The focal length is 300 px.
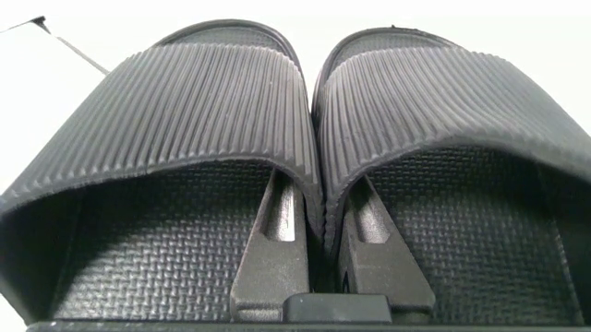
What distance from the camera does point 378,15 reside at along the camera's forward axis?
1.700ft

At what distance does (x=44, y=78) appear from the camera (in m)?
1.492

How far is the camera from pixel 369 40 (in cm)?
13.7

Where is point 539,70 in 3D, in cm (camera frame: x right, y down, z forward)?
(34.7, -13.4, 42.7)

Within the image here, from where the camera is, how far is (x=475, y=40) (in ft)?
1.489

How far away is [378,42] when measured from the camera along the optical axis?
0.448 feet

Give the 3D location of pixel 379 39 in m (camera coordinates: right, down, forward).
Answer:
(0.038, -0.057, 0.137)

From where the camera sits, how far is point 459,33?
46.2 centimetres

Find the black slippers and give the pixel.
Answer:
[203,111]

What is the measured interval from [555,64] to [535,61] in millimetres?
23

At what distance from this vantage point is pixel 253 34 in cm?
13.8

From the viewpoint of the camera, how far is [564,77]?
0.415 m
